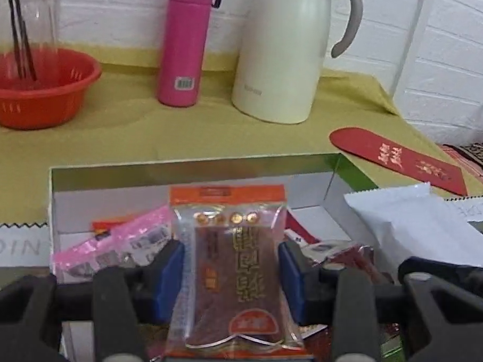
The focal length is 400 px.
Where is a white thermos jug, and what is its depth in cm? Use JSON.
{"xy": [290, 39], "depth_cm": 55.3}
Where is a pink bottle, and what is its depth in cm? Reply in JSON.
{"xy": [186, 39], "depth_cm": 54.6}
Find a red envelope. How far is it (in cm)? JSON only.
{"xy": [399, 158], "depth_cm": 57.4}
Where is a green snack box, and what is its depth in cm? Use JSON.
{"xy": [197, 164], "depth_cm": 33.0}
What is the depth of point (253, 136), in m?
0.56
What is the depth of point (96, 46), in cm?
57.7
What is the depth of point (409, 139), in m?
0.67
